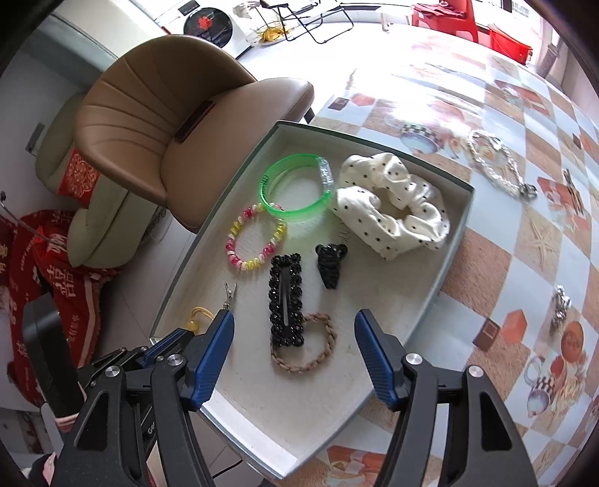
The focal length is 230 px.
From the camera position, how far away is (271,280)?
198mm

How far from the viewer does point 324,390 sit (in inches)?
6.73

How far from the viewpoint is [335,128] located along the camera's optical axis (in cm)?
23.7

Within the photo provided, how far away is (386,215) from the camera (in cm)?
16.3

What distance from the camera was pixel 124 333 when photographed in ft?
3.819

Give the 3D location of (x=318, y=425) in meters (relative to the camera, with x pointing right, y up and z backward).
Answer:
(0.022, -0.149, -0.164)

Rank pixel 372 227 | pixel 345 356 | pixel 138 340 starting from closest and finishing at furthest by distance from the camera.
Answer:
1. pixel 372 227
2. pixel 345 356
3. pixel 138 340

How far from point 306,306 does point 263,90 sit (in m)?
0.586

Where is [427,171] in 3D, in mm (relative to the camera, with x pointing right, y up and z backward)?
(110, 69, -156)

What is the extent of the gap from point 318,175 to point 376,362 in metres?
0.186

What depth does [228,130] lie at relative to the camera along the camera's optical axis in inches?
19.75

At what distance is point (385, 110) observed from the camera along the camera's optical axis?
218mm

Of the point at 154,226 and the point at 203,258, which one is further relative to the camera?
the point at 154,226

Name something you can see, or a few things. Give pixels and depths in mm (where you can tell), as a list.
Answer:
- silver chain bracelet [498, 166]
- braided tan hair tie [322, 356]
- tile-patterned worktop [531, 239]
- shallow cream-lined rectangular tray [454, 239]
- black beaded rectangular hair clip [286, 300]: 190 mm

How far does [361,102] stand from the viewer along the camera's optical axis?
233 millimetres

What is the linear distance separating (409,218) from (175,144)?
71.3 cm

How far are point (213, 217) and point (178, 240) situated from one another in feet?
3.427

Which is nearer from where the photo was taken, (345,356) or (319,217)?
(345,356)
